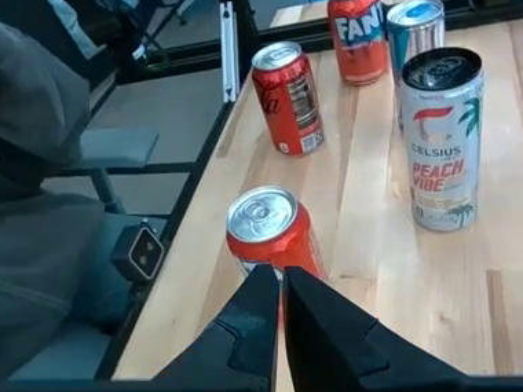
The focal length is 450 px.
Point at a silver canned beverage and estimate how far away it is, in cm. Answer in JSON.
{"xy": [442, 87], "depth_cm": 31.1}
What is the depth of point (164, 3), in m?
3.661
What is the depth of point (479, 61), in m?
0.314
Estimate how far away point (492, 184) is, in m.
0.428
